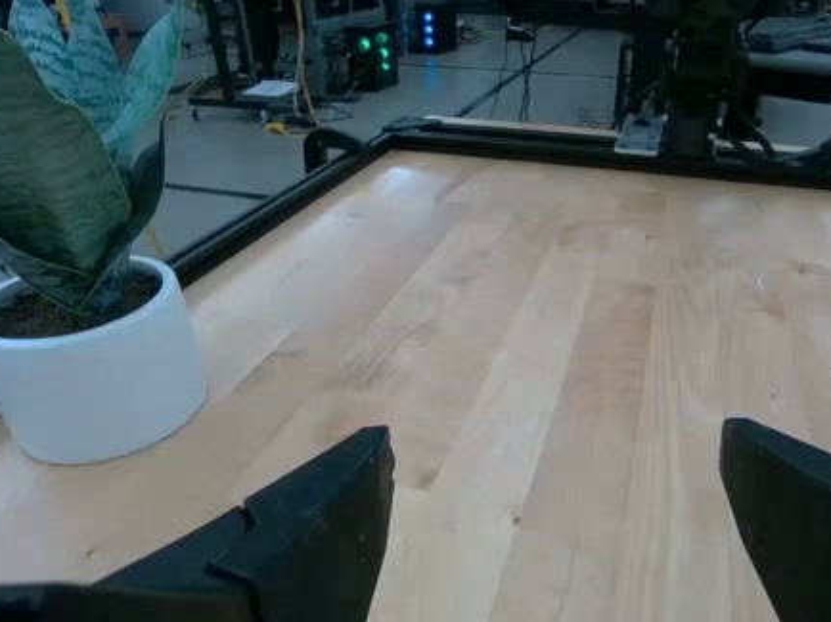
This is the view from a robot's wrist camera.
**Is the plant left or right of the gripper, and by how much? I need it in inches.**
7.1 inches to the left.

**How far in front of the end effector tip, along its axis, is the plant? I need it in inches.**
5.2 inches.

